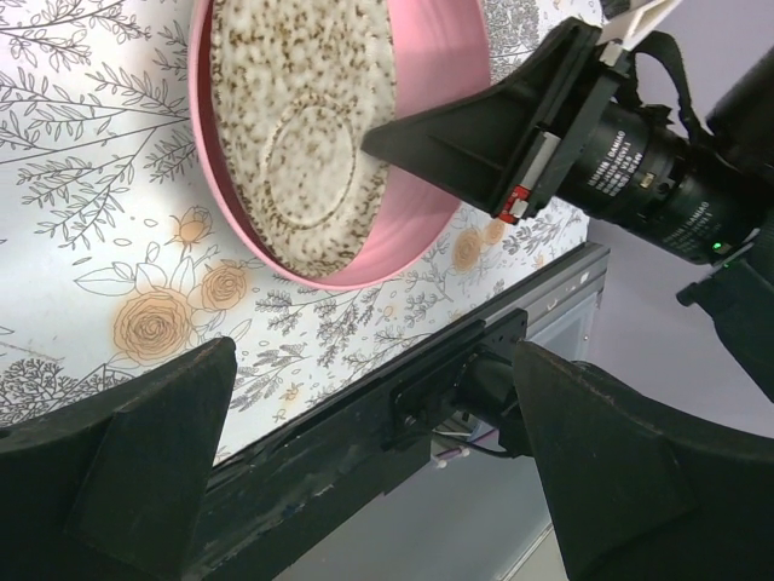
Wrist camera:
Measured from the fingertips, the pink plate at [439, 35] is 0.224 metres away.
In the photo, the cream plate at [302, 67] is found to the left of the gripper.
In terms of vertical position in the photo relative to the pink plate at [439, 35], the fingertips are further down.
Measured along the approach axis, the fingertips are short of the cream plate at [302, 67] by 0.145 metres.
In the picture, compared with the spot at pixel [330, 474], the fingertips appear higher.
